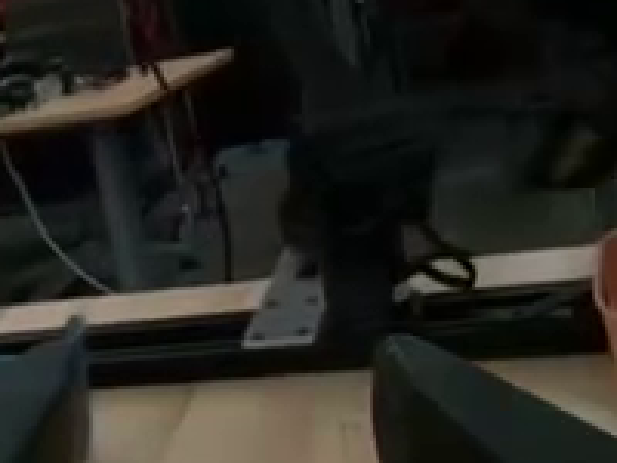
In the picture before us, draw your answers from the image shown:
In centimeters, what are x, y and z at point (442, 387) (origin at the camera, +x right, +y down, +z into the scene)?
(1.2, 1.4, 9.4)

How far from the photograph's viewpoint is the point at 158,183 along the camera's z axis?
3177 millimetres

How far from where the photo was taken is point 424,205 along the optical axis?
672 millimetres

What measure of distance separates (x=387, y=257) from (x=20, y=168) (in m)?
2.41

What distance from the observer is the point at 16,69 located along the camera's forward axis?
9.285 feet

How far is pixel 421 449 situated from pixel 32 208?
301.6cm

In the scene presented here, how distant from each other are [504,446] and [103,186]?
2882 mm

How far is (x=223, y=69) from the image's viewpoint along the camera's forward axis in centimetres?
319.6

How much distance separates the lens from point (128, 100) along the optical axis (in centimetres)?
260.3

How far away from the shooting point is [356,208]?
64.8cm

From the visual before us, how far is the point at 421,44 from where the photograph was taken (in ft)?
10.01

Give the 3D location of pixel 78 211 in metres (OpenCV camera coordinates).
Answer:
(-0.718, -0.063, 3.046)

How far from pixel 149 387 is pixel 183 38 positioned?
2917mm

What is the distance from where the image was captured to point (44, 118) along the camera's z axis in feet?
8.29

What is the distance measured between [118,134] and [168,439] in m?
2.31

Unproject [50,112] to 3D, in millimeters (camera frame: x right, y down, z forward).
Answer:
(-678, -313, 2554)

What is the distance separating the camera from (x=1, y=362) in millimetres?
638

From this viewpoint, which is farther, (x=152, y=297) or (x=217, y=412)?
(x=152, y=297)

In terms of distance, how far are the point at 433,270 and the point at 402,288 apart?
2.6 cm
